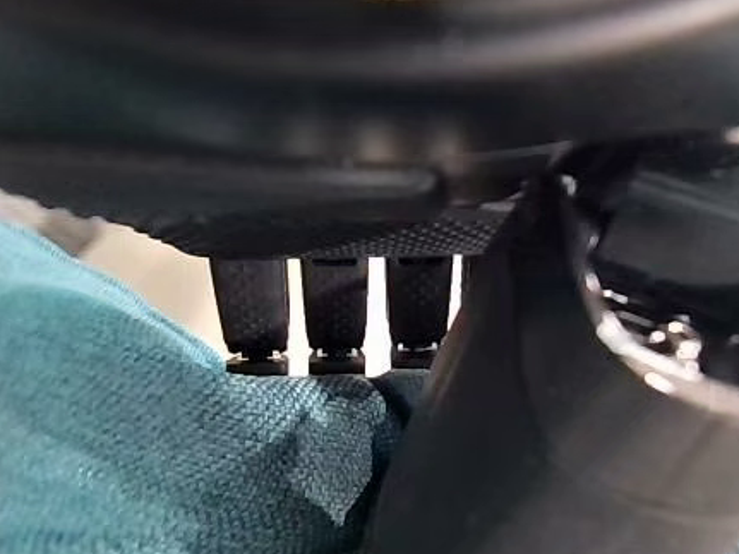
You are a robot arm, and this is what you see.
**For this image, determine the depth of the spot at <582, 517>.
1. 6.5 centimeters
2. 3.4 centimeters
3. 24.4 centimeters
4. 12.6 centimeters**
1

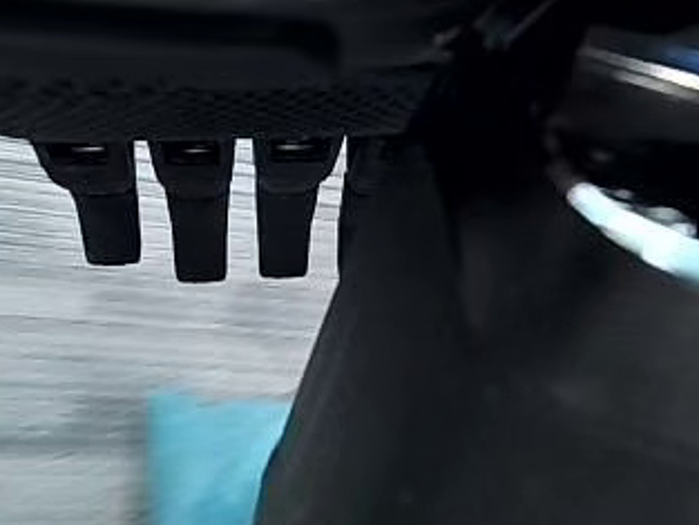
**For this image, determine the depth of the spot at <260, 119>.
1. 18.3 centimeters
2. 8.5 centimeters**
2

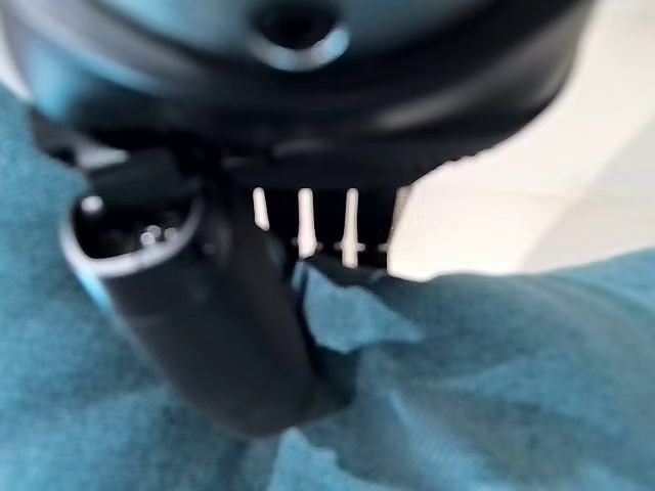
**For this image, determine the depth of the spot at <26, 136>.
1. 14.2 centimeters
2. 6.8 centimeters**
2

